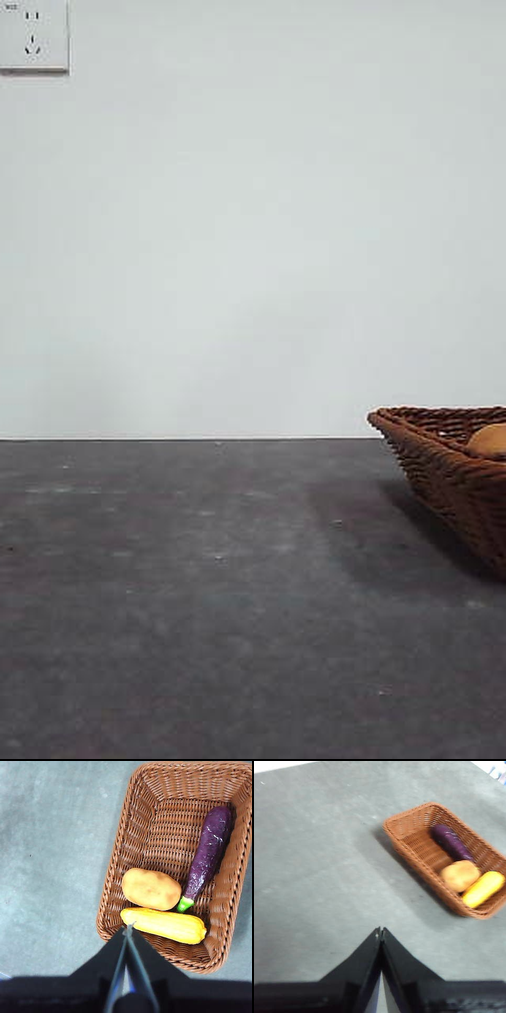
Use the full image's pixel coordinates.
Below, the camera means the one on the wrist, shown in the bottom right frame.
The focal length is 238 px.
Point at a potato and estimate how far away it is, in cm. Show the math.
Pixel: (460, 876)
Edges: (452, 863), (470, 886)
Span in the image = √((470 − 452)² + (886 − 863)²) = 29 px
Actual span ≈ 6.1 cm
Distance = focal length × actual span / span in the image = 238 × 6.1 / 29 = 50.1 cm
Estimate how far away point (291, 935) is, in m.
0.407
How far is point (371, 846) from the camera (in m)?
0.570
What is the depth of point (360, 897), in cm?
47.8
